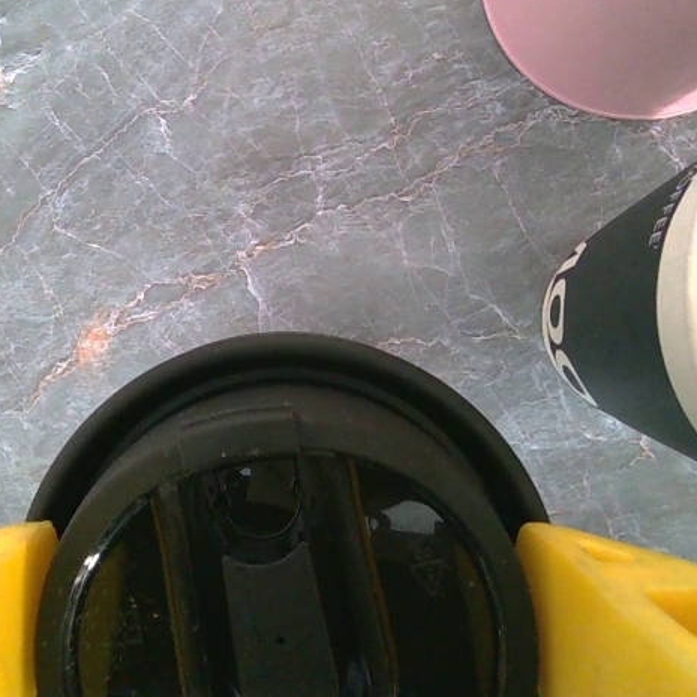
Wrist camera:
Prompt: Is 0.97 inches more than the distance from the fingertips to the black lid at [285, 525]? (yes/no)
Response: yes

